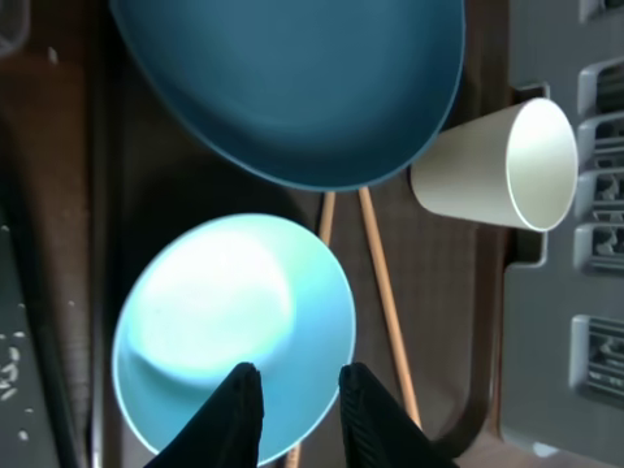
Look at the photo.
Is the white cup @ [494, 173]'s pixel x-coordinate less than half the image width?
no
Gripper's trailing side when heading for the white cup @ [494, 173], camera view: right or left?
left
